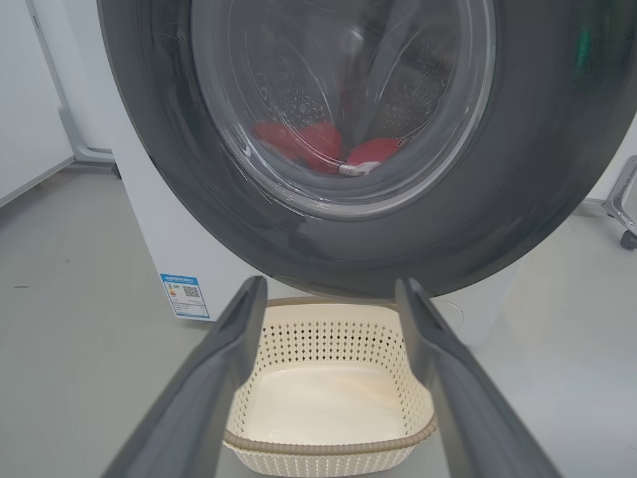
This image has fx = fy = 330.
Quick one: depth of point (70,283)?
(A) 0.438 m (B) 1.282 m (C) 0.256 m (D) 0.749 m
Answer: D
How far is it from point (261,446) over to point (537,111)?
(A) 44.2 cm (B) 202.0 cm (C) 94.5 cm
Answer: A
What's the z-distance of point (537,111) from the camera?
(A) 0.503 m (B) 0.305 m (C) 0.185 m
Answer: B
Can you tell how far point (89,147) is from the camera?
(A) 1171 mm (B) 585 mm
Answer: A
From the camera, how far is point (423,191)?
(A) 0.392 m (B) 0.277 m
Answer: A
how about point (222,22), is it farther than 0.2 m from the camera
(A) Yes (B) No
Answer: A
